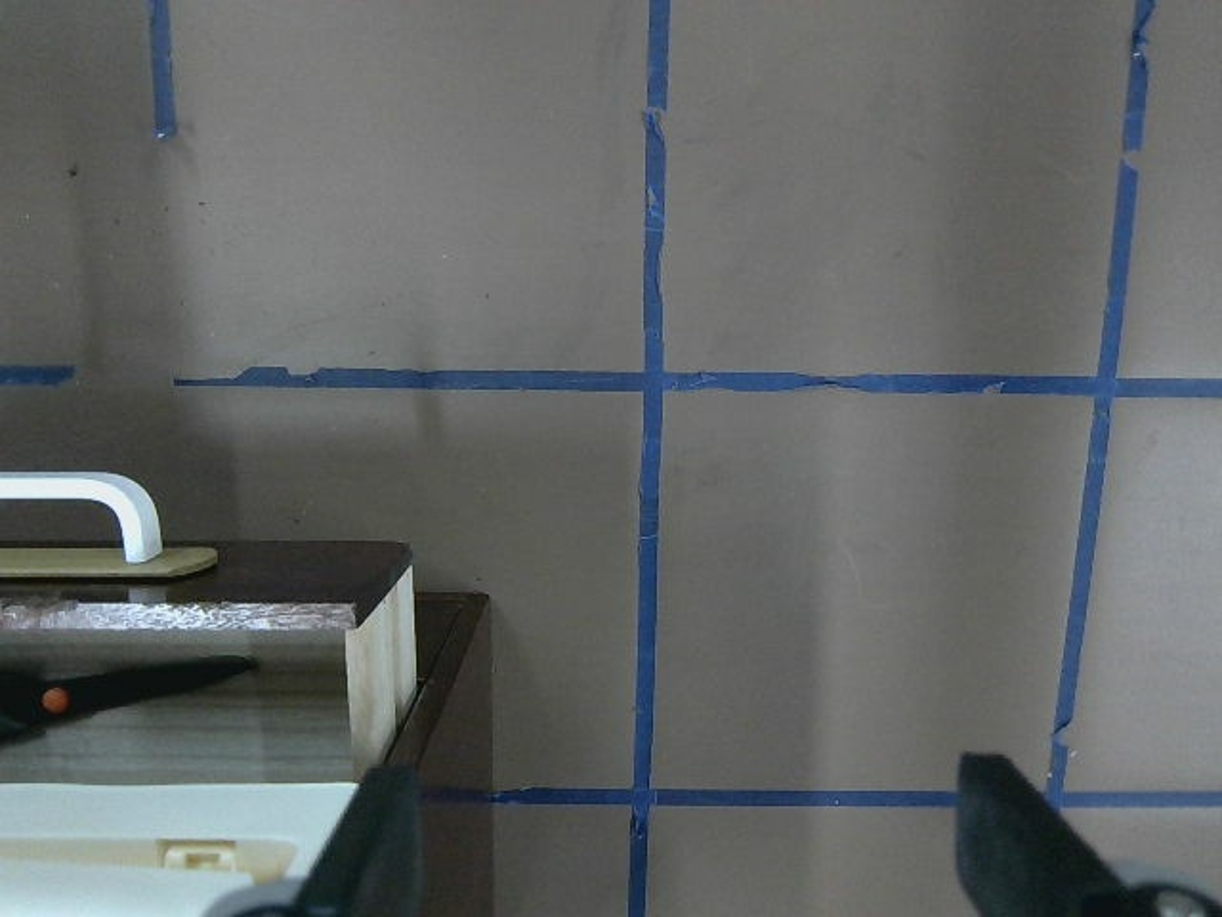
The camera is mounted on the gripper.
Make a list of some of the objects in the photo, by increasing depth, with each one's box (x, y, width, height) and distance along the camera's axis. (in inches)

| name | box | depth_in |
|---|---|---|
| brown wooden box | [0, 543, 493, 374] | 12.2 |
| black scissors | [0, 655, 256, 86] | 14.1 |

